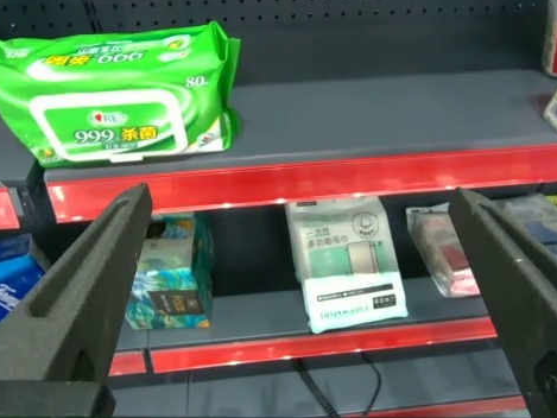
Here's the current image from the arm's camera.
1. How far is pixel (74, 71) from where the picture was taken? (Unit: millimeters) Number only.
295
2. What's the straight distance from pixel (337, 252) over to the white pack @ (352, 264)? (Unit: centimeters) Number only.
3.3
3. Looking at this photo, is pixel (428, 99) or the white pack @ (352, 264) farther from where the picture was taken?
white pack @ (352, 264)
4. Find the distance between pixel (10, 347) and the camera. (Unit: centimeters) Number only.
7.0
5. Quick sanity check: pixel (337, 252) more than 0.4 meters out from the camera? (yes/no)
yes
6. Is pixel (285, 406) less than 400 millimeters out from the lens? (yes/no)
no
